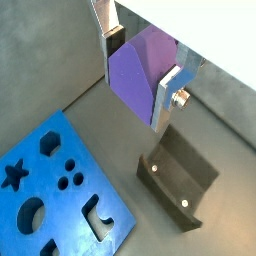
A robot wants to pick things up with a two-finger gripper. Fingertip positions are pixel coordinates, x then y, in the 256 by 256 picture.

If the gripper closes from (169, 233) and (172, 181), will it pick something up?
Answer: Yes

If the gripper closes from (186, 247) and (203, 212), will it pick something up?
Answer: No

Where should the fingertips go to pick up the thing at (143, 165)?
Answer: [[154, 212], [171, 183]]

